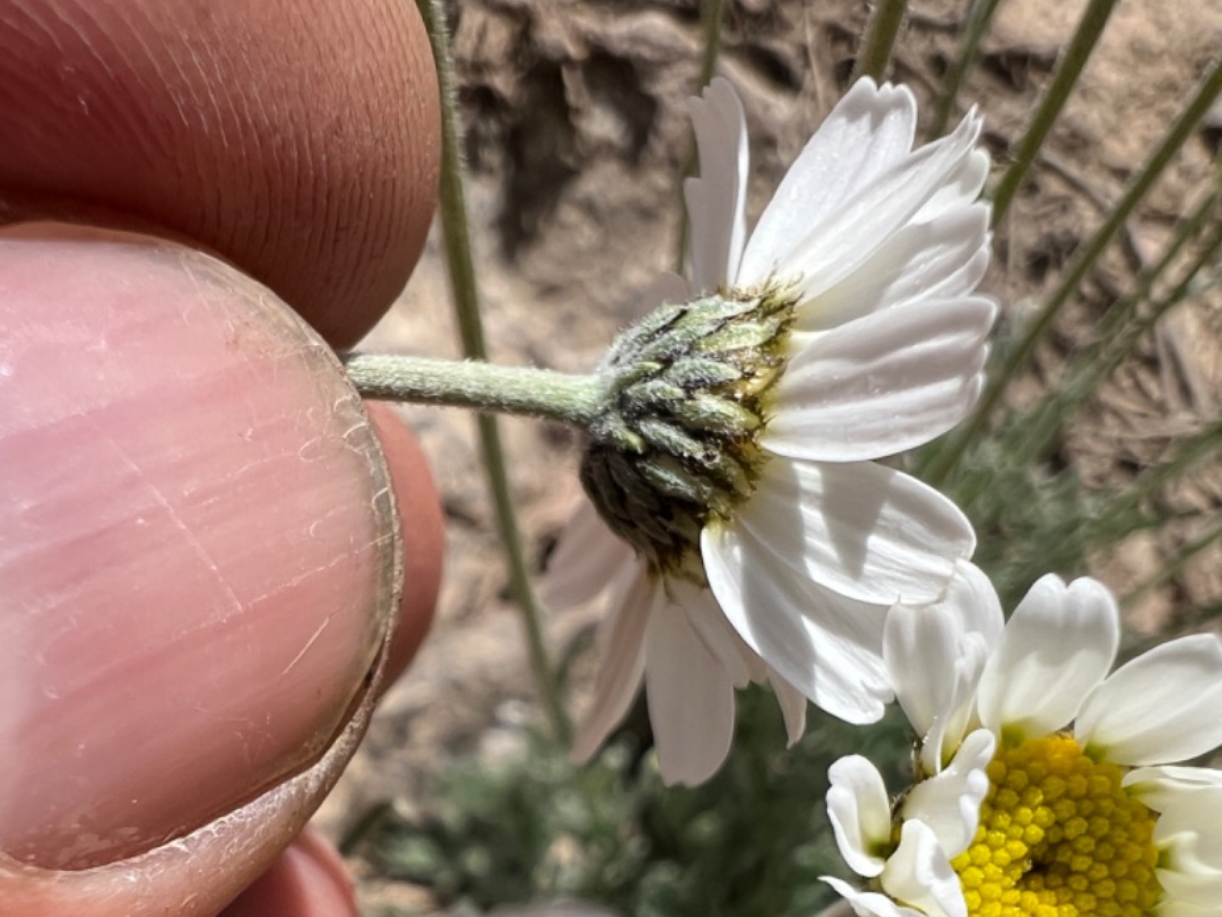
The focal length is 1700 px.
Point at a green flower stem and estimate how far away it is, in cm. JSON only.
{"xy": [478, 386], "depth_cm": 4.4}
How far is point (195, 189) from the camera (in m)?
0.046
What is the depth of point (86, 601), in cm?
4.0
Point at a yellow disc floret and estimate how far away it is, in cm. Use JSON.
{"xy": [1063, 859], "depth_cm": 4.7}
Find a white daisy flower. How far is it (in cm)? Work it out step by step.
Pixel: (784, 430)
Edge pixels: (668, 779), (896, 91)
Size in the image = √((896 - 668)² + (779 - 91)²) = 725 px
Physical size ≈ 1.9 cm
Depth = focal length · physical size / size in the image = 1700 · 1.9 / 725 = 4.5 cm
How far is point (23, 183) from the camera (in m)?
0.044
